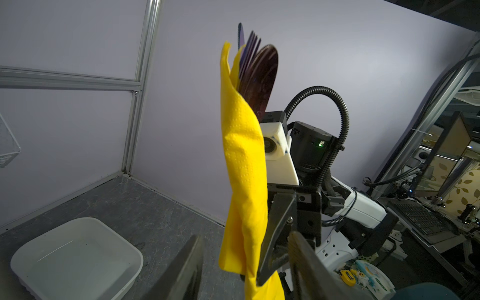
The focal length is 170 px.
forward gap from the jaw tips along the gripper's pointing direction to the napkin @ (244, 182) (centimetres): 2.2
shift to point the jaws at the napkin @ (244, 182) (centimetres; use signs: + is left and up): [-0.2, 2.4]
